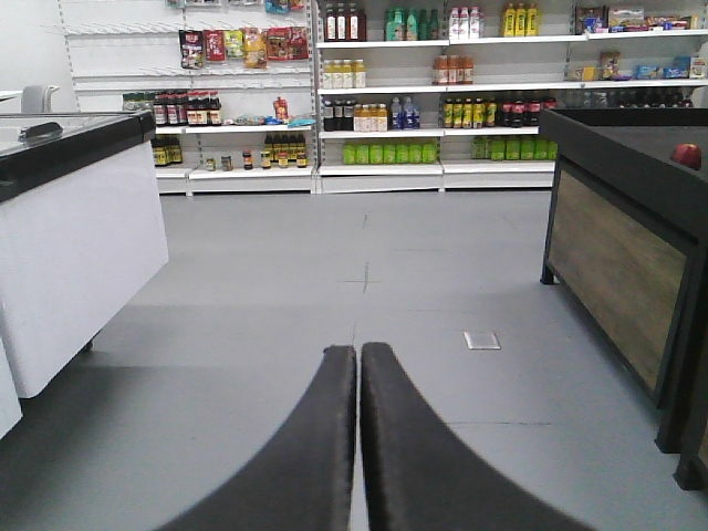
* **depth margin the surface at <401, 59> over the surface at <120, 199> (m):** 2.5
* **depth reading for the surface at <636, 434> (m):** 1.5
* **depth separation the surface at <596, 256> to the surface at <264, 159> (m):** 2.2
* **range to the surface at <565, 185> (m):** 2.2
